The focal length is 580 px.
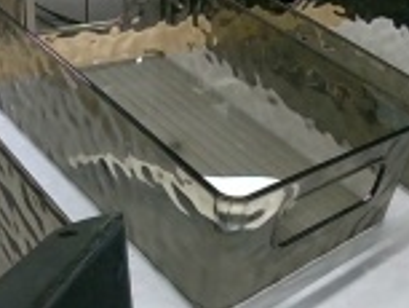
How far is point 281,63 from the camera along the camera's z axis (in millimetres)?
403

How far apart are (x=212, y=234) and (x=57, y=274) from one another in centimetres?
17.2

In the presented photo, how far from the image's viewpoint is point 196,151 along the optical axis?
398mm

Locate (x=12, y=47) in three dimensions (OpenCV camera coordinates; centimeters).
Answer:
(-10.8, -6.1, 36.4)

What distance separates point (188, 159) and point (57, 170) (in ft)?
0.264

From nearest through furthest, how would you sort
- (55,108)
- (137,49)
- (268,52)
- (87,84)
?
1. (87,84)
2. (55,108)
3. (268,52)
4. (137,49)

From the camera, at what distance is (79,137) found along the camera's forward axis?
0.330 metres

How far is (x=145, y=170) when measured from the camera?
28.2 cm

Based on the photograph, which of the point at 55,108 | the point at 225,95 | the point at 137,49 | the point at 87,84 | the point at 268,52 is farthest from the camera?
the point at 137,49

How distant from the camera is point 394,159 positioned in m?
0.315

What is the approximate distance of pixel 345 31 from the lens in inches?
23.08

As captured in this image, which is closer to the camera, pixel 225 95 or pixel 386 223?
pixel 386 223

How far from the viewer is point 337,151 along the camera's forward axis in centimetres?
38.4

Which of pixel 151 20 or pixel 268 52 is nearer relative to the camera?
pixel 268 52

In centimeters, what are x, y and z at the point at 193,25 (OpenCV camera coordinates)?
(-0.6, -10.0, 47.2)

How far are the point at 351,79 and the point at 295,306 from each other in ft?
0.486

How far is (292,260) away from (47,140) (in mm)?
165

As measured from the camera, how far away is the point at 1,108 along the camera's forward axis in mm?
412

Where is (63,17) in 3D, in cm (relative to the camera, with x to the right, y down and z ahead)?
(-9.9, -9.7, 45.0)

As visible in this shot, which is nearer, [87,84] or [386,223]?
[87,84]

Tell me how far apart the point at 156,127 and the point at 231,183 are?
0.076 meters

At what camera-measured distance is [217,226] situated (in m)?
0.249

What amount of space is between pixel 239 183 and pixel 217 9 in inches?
5.66
